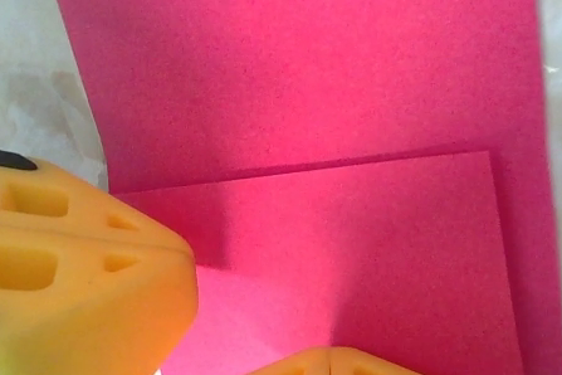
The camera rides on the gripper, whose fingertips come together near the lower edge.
**Question:** Sideways and up-down adjustment to point the claw at the pink paper sheet located at (377, 259)? Report lengths in metres.
**Answer:** 0.007 m right, then 0.025 m up

